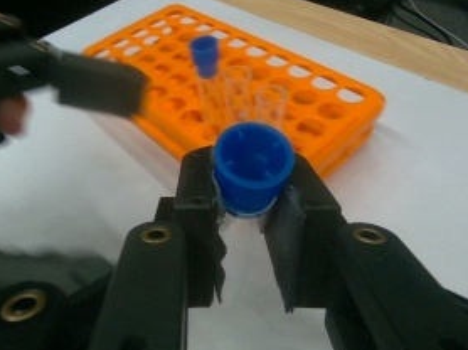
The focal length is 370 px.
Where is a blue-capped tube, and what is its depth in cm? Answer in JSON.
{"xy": [253, 165], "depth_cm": 9.5}
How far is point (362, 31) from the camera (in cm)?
42.9
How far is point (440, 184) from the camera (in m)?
0.254
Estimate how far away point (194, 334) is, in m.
0.208
